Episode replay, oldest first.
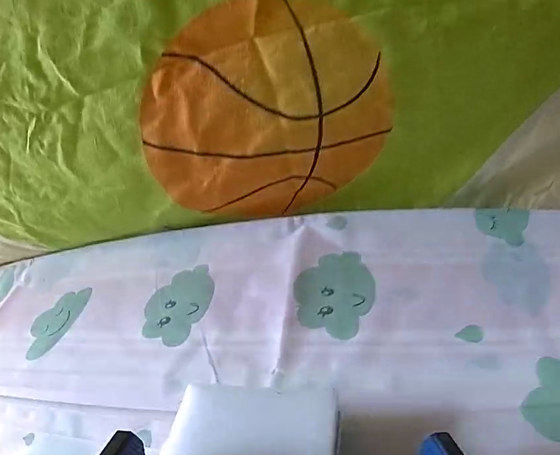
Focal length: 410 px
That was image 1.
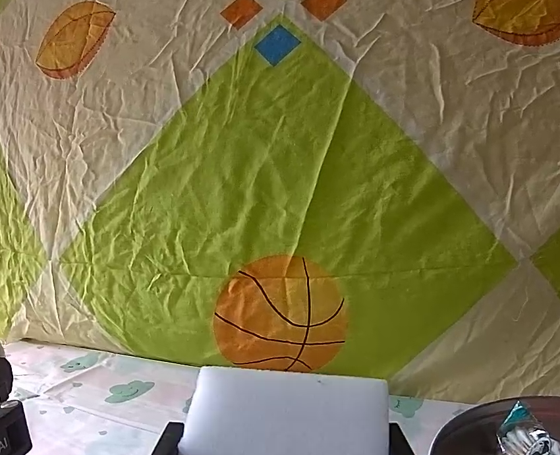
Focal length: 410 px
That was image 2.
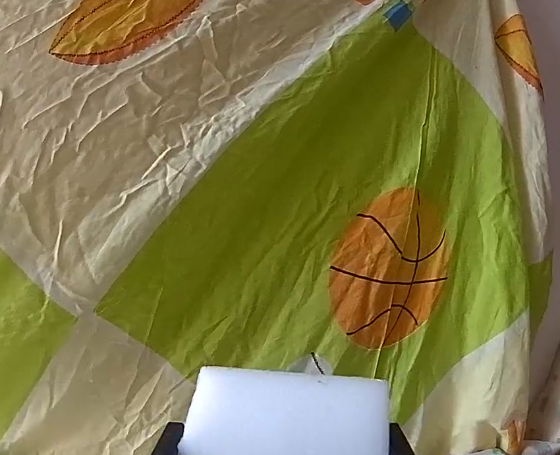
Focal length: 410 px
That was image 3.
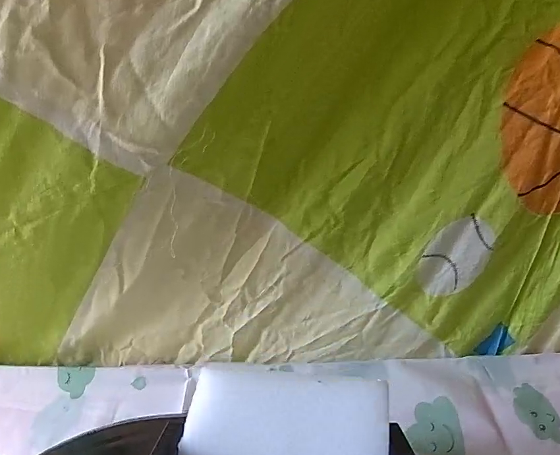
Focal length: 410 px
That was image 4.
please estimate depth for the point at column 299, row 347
32.4 centimeters

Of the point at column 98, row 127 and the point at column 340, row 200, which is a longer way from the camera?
the point at column 340, row 200

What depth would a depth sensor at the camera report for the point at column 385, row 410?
9.7 centimeters

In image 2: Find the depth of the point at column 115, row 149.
45.3 centimeters

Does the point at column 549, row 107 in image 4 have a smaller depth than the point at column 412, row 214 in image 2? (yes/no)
yes

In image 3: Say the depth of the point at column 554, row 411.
41.0 centimeters

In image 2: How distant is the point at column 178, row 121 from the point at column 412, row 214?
26.3 centimeters

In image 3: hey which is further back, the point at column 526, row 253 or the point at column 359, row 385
the point at column 526, row 253

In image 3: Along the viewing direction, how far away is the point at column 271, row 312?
37.6 centimeters

